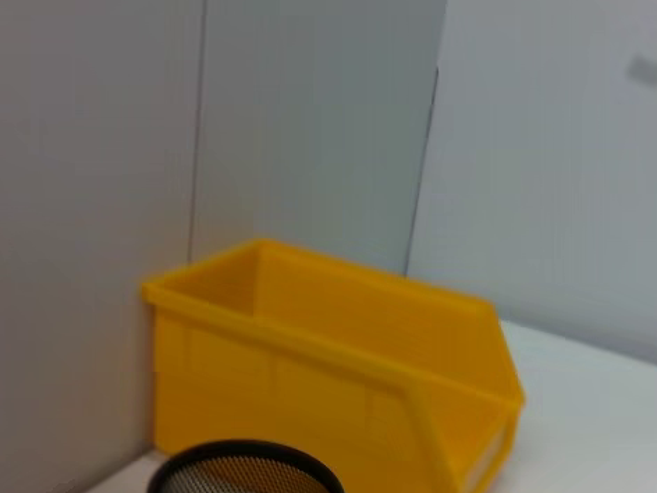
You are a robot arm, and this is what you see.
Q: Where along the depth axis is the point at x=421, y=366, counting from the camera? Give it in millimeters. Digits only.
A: 584
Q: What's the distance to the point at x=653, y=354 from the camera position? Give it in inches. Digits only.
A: 32.9
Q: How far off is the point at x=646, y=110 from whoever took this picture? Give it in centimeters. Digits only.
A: 79.4
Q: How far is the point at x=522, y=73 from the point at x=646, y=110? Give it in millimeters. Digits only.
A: 122
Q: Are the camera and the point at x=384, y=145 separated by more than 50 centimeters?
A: Yes.
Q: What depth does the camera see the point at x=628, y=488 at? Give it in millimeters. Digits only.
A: 589
